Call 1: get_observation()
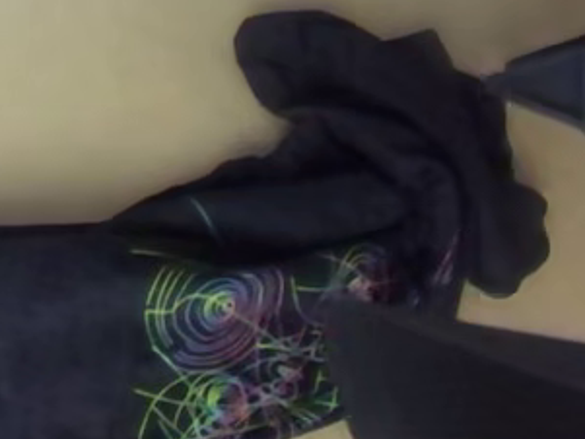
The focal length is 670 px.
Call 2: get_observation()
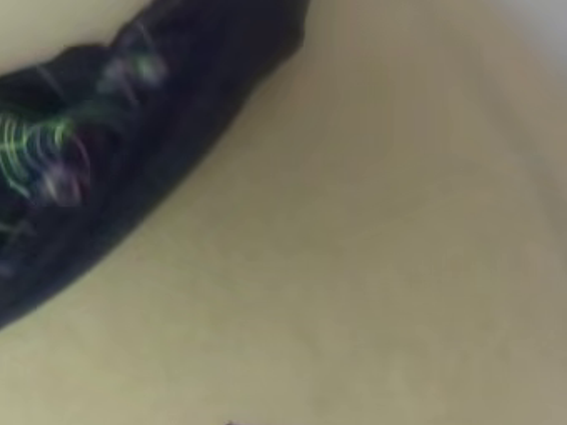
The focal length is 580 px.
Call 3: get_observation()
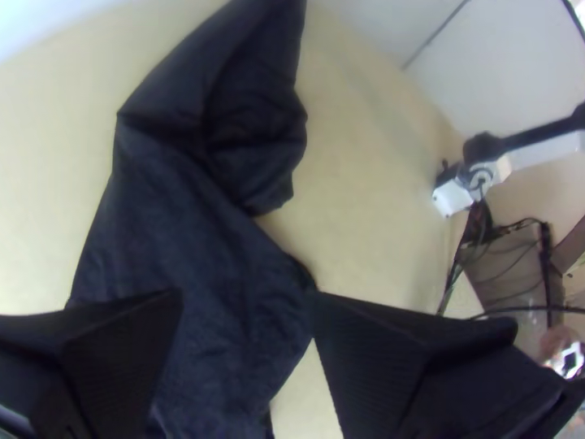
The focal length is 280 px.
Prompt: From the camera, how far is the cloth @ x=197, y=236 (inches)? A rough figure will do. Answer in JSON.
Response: {"answer_in": 10}

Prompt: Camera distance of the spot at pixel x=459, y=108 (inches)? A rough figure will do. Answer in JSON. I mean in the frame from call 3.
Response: {"answer_in": 28}

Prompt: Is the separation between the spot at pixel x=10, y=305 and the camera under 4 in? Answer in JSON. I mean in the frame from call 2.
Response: {"answer": false}

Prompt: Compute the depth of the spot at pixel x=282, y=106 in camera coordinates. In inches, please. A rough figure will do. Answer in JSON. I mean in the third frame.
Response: {"answer_in": 14}

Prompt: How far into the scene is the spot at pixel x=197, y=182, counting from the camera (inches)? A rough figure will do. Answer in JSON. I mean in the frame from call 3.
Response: {"answer_in": 10}

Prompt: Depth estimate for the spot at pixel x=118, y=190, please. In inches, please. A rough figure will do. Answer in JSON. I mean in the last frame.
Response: {"answer_in": 9}

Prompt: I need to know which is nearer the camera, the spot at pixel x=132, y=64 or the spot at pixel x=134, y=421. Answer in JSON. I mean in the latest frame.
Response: {"answer": "spot at pixel x=134, y=421"}

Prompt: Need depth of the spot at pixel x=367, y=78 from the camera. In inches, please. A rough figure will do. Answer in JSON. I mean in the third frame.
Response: {"answer_in": 20}

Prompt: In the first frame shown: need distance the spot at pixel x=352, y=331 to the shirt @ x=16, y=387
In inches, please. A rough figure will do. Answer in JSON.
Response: {"answer_in": 8}

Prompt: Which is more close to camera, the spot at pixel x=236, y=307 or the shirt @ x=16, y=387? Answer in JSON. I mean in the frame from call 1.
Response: {"answer": "shirt @ x=16, y=387"}

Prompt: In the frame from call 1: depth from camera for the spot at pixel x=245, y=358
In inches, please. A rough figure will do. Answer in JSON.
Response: {"answer_in": 12}

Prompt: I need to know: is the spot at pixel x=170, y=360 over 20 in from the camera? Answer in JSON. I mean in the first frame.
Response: {"answer": false}

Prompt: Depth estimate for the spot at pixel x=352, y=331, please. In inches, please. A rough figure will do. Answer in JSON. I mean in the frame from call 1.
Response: {"answer_in": 4}

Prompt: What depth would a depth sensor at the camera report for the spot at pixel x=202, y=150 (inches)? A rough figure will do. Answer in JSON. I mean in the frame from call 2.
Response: {"answer_in": 13}

